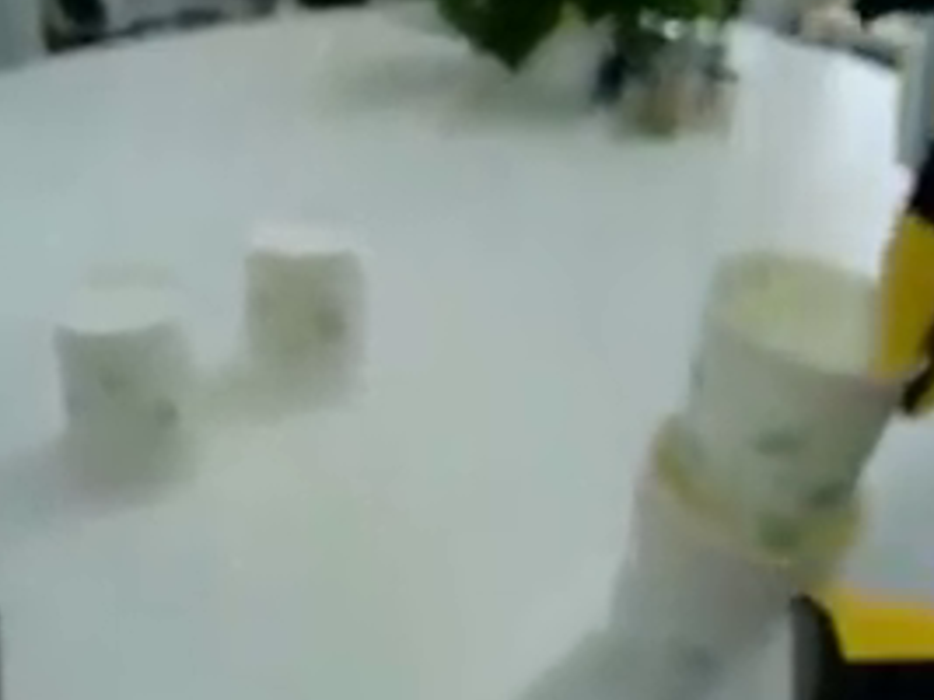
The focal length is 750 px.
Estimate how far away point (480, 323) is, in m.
0.450
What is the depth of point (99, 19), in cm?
248.7
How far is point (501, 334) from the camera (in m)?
0.442
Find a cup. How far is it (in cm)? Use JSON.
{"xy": [306, 271], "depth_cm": 34.2}
